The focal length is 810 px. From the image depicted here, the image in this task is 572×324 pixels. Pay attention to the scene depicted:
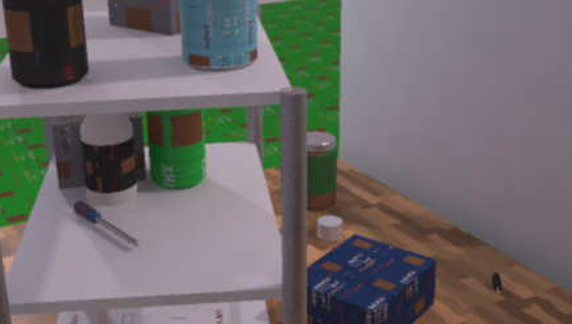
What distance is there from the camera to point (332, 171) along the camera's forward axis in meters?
1.244

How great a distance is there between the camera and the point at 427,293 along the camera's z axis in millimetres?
992

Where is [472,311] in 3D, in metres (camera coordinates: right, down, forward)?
(0.221, 0.178, 1.001)

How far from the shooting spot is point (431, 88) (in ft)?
4.046

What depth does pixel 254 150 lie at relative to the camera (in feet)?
3.248

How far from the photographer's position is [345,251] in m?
1.011

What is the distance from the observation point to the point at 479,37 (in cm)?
112.3

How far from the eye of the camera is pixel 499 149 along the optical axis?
44.67 inches

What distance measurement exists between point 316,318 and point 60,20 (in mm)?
478

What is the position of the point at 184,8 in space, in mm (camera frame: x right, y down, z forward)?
(-84, -128, 671)

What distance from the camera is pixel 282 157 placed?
0.643 m

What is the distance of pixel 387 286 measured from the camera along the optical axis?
93.4 cm

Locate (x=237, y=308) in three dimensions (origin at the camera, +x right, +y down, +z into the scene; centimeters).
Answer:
(-5.9, 17.7, 98.2)

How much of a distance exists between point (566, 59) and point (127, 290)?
612mm
